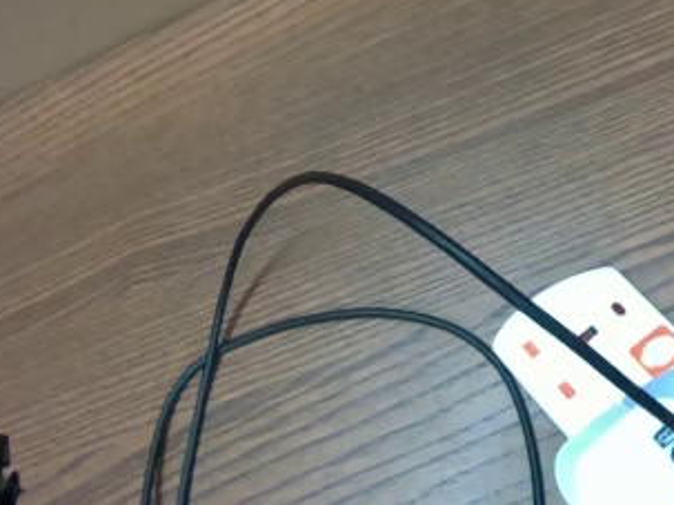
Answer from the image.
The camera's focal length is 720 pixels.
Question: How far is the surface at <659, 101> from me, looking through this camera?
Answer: 0.349 m

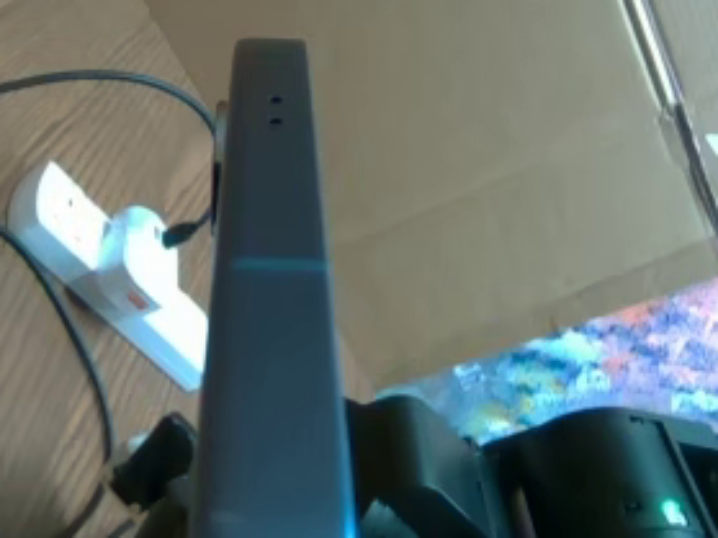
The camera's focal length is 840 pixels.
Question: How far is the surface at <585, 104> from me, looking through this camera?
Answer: 0.939 m

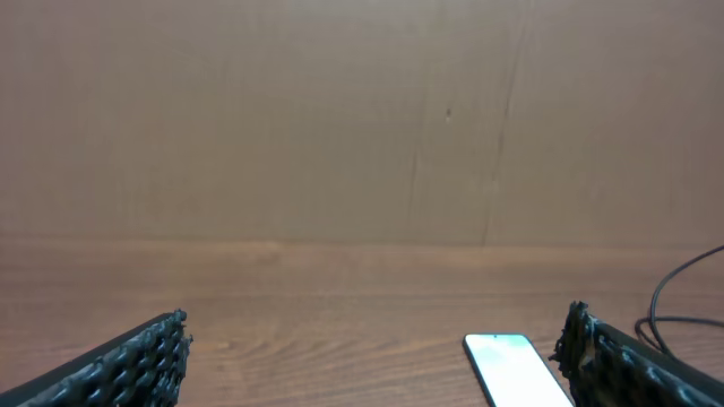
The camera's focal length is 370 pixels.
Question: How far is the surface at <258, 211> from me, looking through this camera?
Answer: 0.621 m

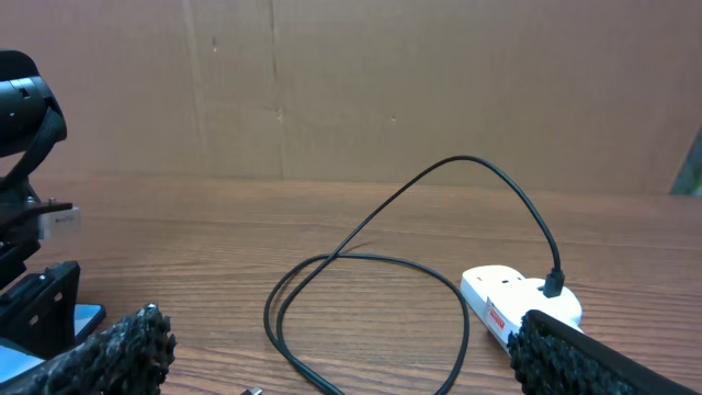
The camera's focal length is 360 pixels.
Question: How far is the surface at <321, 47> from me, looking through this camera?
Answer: 0.554 m

